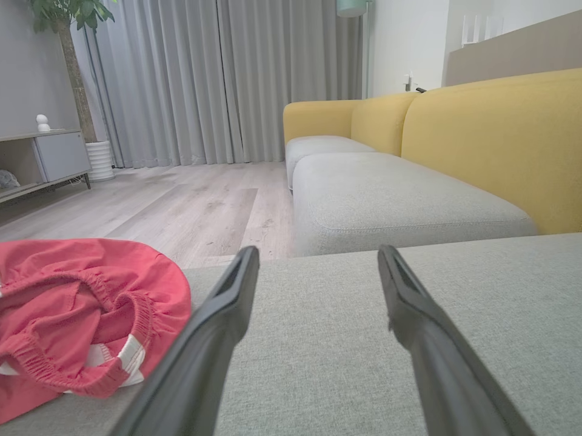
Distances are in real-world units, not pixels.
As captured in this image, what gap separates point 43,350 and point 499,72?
5.501 feet

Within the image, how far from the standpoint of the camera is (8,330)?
22.6cm

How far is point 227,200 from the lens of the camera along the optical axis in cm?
213.4

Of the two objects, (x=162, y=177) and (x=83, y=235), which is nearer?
(x=83, y=235)

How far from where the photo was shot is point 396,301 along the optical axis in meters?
0.080

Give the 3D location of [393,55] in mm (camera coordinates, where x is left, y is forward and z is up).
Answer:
(-856, 2456, 1366)

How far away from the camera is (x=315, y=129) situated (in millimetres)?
2895

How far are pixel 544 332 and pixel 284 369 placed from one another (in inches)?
9.15

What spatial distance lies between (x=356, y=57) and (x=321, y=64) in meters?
0.416

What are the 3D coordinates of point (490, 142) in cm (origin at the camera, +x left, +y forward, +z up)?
(-62.7, 88.6, 24.0)

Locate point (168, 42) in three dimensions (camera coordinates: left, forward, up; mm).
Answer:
(1308, 3323, 1881)

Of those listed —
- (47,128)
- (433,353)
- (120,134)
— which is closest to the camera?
(433,353)

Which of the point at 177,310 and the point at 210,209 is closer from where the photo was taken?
the point at 177,310

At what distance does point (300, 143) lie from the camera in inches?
88.85

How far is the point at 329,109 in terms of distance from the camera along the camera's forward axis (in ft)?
9.202

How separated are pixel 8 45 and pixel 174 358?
3.345m

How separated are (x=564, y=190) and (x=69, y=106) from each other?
145.85 inches

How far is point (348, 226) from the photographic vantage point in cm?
65.7

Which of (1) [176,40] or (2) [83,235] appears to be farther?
(1) [176,40]

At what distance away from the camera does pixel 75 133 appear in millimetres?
2521

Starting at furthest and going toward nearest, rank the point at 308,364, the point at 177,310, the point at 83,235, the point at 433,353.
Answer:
the point at 83,235 > the point at 177,310 > the point at 308,364 > the point at 433,353

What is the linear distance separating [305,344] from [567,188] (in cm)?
74.8

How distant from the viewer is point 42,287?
0.256 meters
